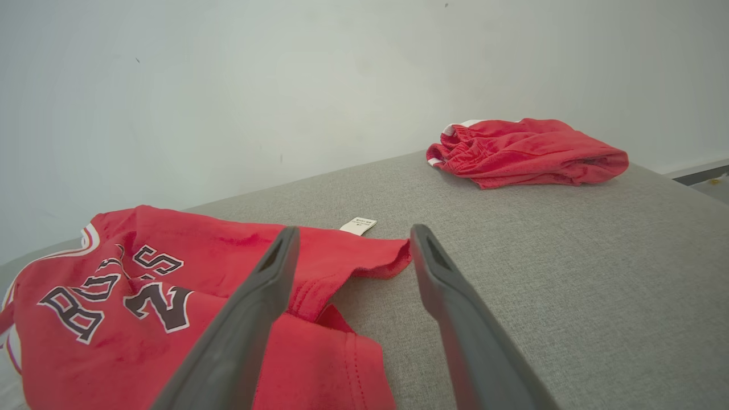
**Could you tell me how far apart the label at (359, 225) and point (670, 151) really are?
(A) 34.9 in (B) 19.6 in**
A

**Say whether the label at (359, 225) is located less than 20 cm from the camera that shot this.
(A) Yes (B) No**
B

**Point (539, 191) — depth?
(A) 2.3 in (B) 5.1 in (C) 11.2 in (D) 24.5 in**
C

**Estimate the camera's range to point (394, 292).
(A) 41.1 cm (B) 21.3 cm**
B

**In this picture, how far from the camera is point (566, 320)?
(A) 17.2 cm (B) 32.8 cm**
A

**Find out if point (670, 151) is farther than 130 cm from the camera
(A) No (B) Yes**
A

